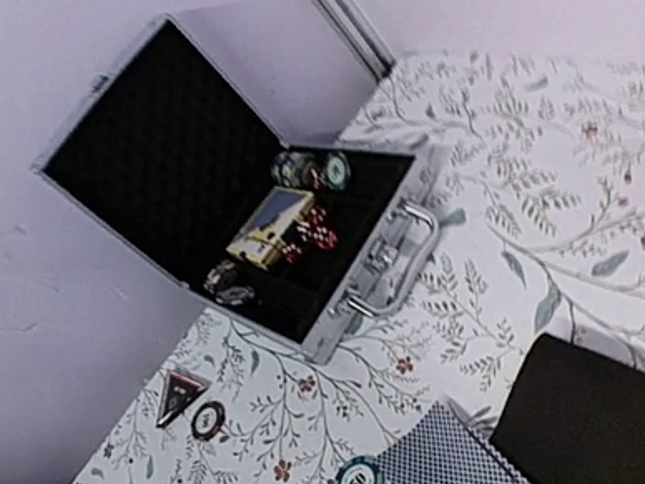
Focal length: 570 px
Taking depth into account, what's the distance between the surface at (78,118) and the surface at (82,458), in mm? Around 423 millimeters
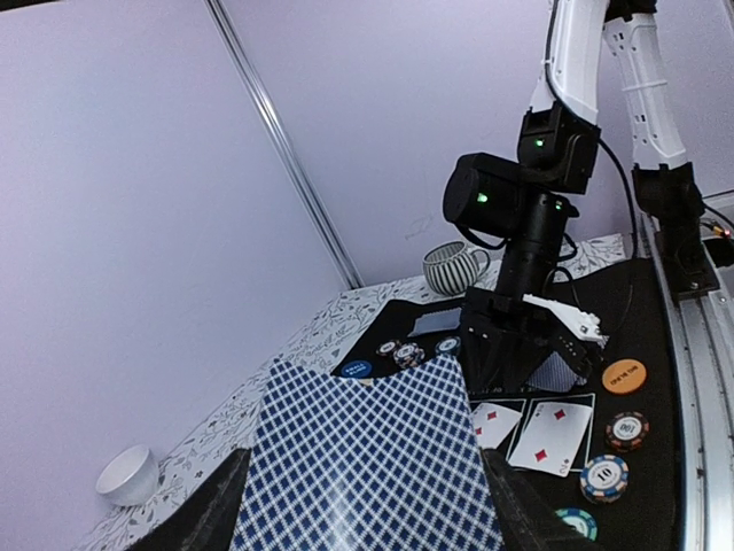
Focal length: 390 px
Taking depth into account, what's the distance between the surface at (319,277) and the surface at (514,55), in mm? Around 688 millimeters
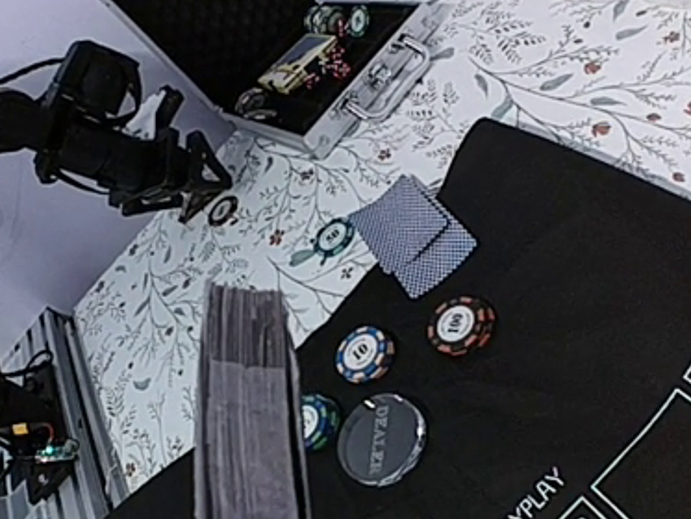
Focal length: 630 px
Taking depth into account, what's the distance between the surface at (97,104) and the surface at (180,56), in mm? Around 184 millimeters
